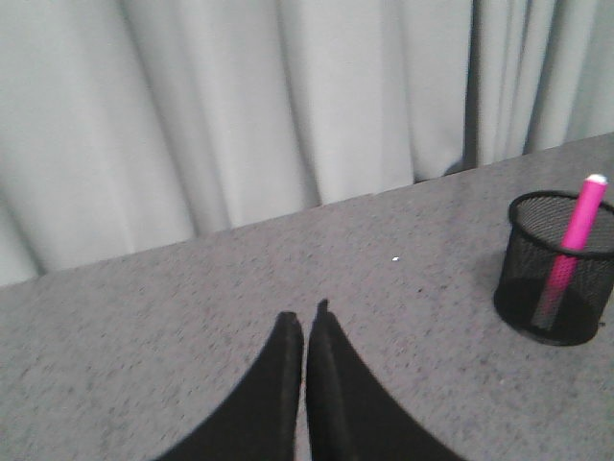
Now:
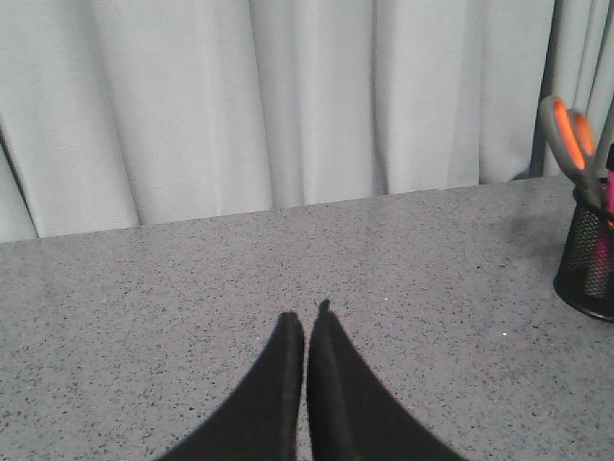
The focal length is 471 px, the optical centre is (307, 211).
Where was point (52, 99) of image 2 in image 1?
out of view
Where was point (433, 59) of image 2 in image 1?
[355, 60]
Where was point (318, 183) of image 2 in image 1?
[243, 204]
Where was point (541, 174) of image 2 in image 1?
[475, 163]
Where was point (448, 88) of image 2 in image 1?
[374, 90]
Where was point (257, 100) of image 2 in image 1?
[160, 123]
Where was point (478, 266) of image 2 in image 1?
[419, 289]
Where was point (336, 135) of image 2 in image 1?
[257, 151]
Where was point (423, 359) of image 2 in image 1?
hidden
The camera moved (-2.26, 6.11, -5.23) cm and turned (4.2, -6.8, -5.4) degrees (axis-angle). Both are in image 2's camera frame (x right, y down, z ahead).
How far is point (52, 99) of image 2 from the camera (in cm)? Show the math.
Same point in image 1: out of view, so can't triangulate
Estimated depth ≈ 46.2 cm
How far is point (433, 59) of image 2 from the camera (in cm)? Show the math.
Same point in image 1: (355, 60)
Lens distortion: small
Corrected for the turn = (355, 60) rotated by (-4.2, 6.8, 5.4) degrees = (423, 102)
Disparity in y = 102 − 59 = 43 px
Pixels from centre = 102 − 211 = -109 px
Depth = (focal length × move down − pixels from centre × move ahead) / disparity = (471 × 6.11 − (-109) × (-5.23)) / 43 = (2877.81 − 570.07) / 43 = 2307.74 / 43 = 53.7 cm
